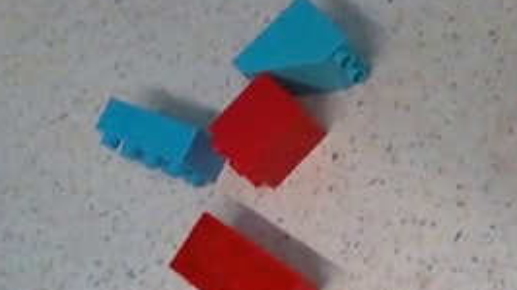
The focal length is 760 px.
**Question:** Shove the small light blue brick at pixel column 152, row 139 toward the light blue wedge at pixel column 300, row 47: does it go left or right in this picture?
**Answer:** right

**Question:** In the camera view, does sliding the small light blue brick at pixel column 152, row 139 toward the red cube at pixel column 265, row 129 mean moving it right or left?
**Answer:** right

